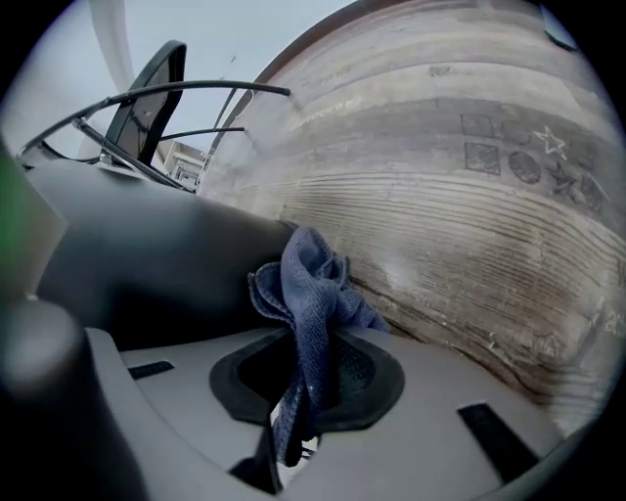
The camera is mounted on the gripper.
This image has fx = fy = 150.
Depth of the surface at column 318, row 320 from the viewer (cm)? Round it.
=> Maybe 8 cm.
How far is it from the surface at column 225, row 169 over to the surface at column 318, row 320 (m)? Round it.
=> Around 0.90 m, point to point.
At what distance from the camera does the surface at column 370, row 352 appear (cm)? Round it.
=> The camera is 6 cm from the surface at column 370, row 352.
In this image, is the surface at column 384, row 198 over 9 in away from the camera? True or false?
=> False
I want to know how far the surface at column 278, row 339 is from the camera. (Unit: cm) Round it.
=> Roughly 8 cm from the viewpoint.
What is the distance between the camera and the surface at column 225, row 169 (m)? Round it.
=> Roughly 0.68 m from the viewpoint.
